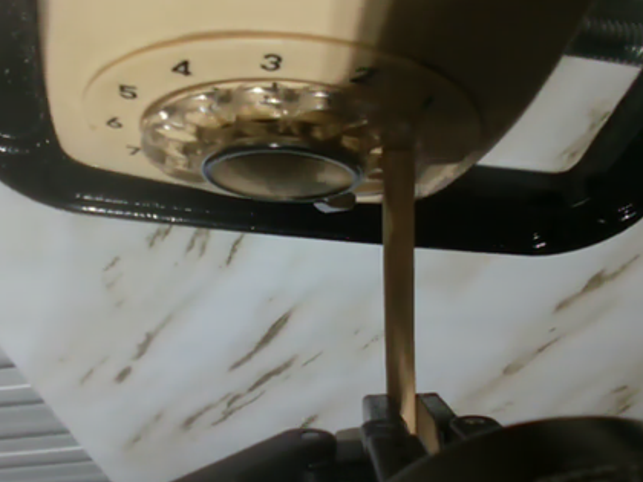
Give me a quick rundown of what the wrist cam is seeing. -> The gripper is holding a thin stick upright, with its far end up against the dial of an old-style rotary phone. The phone sits over a white marble-patterned surface with brown streaks. There's a grey ridged surface in the lower left corner.
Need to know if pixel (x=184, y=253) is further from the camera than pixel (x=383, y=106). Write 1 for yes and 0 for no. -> 1
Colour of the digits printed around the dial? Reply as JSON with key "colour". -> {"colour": "black"}
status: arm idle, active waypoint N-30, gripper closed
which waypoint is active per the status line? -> The active waypoint is N-30.
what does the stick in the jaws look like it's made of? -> Wood, by the look of it
